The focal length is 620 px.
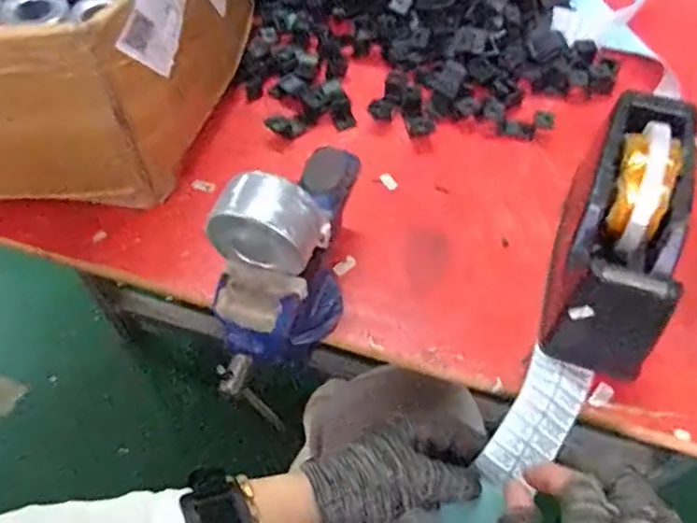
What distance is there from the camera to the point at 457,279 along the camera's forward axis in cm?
49.9

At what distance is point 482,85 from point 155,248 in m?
0.34

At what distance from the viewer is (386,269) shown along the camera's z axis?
1.658 feet

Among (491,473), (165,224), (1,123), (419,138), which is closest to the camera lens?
(491,473)

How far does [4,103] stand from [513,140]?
42.3cm

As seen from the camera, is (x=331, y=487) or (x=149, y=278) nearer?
(x=331, y=487)

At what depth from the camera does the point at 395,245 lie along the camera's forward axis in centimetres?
51.9

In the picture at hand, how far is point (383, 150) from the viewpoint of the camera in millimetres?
579

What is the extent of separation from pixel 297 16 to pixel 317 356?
0.39 m

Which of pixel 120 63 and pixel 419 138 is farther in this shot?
pixel 419 138

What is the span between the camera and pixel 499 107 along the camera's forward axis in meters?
0.60

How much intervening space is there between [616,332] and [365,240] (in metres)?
0.20

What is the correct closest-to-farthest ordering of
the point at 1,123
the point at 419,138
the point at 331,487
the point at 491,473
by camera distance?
the point at 331,487 < the point at 491,473 < the point at 1,123 < the point at 419,138

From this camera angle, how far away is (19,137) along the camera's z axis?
0.47 m

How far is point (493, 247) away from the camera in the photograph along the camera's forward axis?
0.51m

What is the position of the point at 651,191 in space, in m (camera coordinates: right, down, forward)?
(0.204, -0.047, 0.419)

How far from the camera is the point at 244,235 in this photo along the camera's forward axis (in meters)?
0.36

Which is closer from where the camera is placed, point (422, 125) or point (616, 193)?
point (616, 193)

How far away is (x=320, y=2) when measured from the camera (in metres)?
0.66

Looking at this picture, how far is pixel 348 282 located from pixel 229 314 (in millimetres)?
135

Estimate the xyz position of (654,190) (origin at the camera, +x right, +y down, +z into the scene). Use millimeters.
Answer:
(206, -47, 418)

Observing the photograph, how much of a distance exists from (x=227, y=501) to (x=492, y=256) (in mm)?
279

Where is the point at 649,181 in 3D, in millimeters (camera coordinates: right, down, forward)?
(203, -54, 419)
